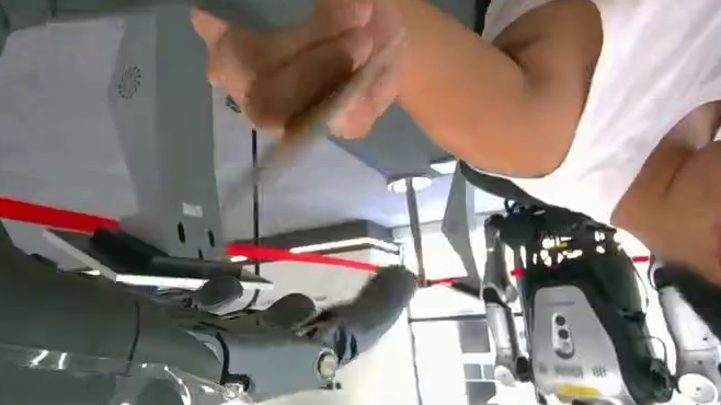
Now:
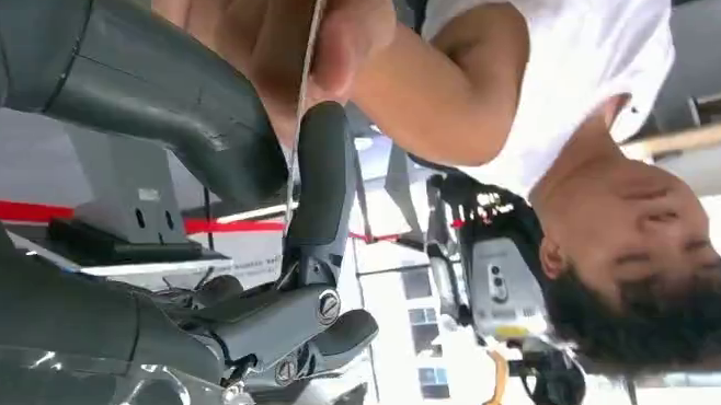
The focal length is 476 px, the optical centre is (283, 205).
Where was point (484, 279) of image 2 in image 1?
[547, 330]
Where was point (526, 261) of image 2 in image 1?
[597, 314]
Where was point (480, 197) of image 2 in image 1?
[545, 241]
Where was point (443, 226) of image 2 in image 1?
[501, 268]
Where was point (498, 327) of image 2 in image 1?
[561, 386]
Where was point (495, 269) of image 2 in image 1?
[561, 320]
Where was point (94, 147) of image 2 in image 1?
[144, 160]
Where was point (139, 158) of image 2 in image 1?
[186, 173]
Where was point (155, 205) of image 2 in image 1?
[197, 221]
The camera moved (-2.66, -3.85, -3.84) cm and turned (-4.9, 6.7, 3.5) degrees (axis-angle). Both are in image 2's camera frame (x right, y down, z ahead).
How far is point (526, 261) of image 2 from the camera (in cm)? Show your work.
Same point in image 1: (597, 314)
Lens distortion: small
Without the rotation = (597, 314) rotated by (4.9, -6.7, -3.5) degrees = (523, 250)
Disparity in y = 250 - 261 = -11 px
Pixels from centre = 250 - 205 = 45 px
Depth = (focal length · move down - pixels from centre · move ahead) / disparity = (476 · (-3.85) - 45 · (-3.84)) / (-11) = (-1832.6 - (-172.8)) / (-11) = -1659.8 / (-11) = 150.9 cm
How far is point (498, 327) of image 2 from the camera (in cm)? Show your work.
Same point in image 1: (561, 386)
Lens distortion: small
Without the rotation = (561, 386) rotated by (4.9, -6.7, -3.5) degrees = (493, 318)
Disparity in y = 318 - 327 = -9 px, too small to triangulate
Depth by eye ≈ 154.4 cm
